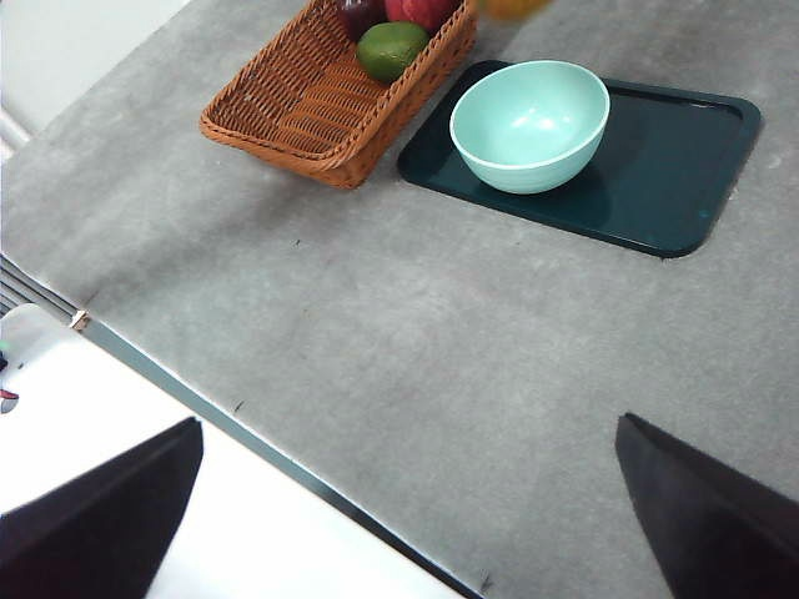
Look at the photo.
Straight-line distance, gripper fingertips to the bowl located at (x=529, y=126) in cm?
About 41.3 cm from the bowl.

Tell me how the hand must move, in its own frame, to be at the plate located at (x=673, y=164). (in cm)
20.4 cm right, 1.0 cm up and 34.1 cm forward in the hand's frame.

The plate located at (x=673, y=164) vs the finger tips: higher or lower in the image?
In the image, the plate located at (x=673, y=164) appears higher than the finger tips.

